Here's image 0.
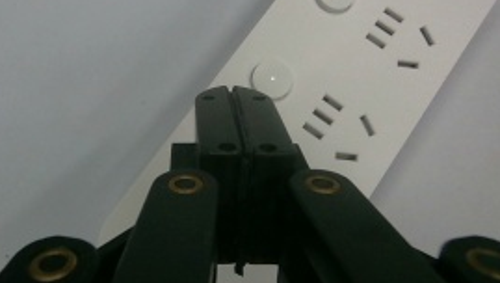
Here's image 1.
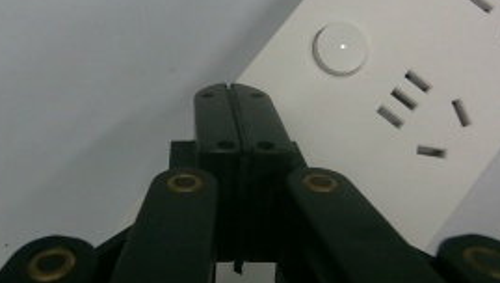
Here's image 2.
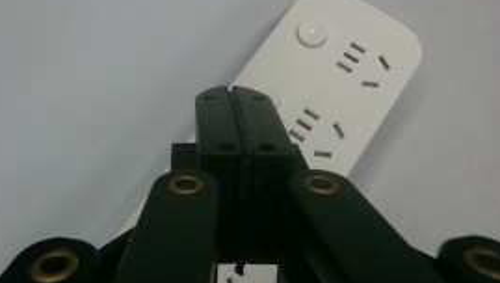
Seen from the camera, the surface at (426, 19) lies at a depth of 25 centimetres.
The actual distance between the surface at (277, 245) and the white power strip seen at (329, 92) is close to 12 centimetres.
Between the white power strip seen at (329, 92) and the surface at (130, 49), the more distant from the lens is the surface at (130, 49).
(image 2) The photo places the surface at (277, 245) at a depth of 9 centimetres.
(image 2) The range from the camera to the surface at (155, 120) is 22 centimetres.
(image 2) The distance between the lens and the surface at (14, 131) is 21 centimetres.
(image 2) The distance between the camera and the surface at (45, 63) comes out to 23 centimetres.
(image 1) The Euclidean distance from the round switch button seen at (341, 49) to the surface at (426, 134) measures 3 centimetres.
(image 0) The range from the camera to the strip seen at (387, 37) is 16 centimetres.
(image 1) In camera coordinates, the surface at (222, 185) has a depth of 8 centimetres.
